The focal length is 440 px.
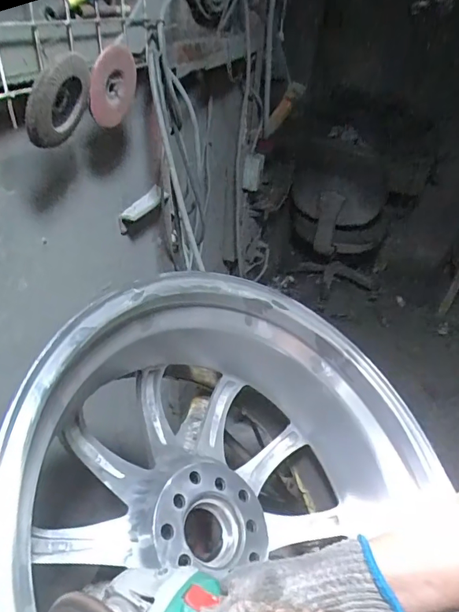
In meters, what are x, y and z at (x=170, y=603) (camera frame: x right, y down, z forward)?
(-0.048, 0.241, 0.353)

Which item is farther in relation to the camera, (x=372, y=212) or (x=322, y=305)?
(x=322, y=305)

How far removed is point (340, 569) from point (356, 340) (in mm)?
1633

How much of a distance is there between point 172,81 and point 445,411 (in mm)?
1423

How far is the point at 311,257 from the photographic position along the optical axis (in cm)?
218.9

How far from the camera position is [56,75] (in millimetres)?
420

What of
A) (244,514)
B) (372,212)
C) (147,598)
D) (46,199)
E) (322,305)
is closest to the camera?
(147,598)

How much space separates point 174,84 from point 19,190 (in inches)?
11.51

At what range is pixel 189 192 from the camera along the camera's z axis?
809mm

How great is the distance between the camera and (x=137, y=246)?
0.785m

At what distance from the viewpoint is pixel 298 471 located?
0.665 meters

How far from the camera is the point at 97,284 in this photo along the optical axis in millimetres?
699

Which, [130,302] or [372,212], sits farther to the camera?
[372,212]

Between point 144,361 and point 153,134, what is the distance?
1.350ft

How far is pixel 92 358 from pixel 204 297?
15.1cm

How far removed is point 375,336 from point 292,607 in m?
1.678

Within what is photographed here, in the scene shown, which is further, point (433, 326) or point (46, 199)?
point (433, 326)

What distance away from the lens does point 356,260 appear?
1.990m

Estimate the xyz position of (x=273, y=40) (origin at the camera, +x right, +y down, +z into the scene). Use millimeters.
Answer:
(123, -740, 1222)

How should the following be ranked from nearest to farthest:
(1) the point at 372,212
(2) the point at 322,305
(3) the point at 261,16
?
(3) the point at 261,16
(1) the point at 372,212
(2) the point at 322,305

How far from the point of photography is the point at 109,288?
28.44 inches

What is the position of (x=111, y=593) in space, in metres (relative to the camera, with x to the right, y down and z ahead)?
(-0.102, 0.247, 0.373)

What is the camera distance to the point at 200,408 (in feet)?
2.161
